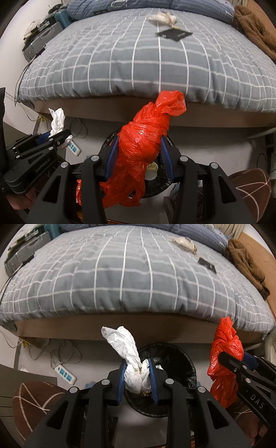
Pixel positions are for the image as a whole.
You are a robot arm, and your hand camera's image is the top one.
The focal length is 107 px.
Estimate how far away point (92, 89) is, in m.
0.20
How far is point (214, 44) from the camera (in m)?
0.20
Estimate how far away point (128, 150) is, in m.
0.10
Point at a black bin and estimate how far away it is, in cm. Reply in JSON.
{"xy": [160, 186], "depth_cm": 29.8}
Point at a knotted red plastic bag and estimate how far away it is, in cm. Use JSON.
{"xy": [138, 148], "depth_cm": 9.8}
